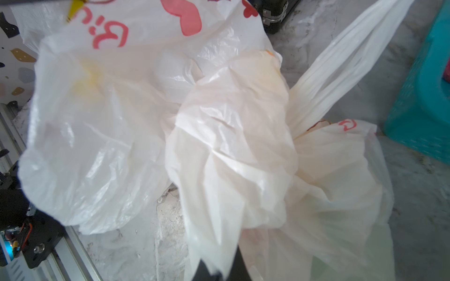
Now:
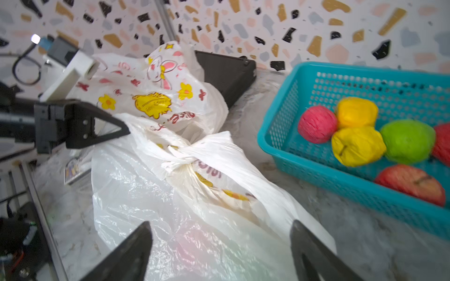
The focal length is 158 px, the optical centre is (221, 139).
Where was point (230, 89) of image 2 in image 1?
out of view
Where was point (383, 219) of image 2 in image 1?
out of view
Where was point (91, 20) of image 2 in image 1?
out of view
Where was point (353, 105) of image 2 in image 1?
out of view
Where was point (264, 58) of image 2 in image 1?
out of view
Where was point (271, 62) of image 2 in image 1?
out of view
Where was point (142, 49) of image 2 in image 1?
out of view
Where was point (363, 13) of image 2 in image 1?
out of view
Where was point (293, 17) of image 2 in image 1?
out of view
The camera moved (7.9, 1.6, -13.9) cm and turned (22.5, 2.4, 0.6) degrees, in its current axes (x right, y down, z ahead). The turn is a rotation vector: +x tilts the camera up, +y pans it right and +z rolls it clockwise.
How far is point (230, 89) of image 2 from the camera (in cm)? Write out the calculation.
Match in image 1: out of view, so can't triangulate
Estimated depth: about 43.5 cm
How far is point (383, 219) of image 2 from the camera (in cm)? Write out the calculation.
Match in image 1: out of view, so can't triangulate
Estimated depth: about 25.1 cm
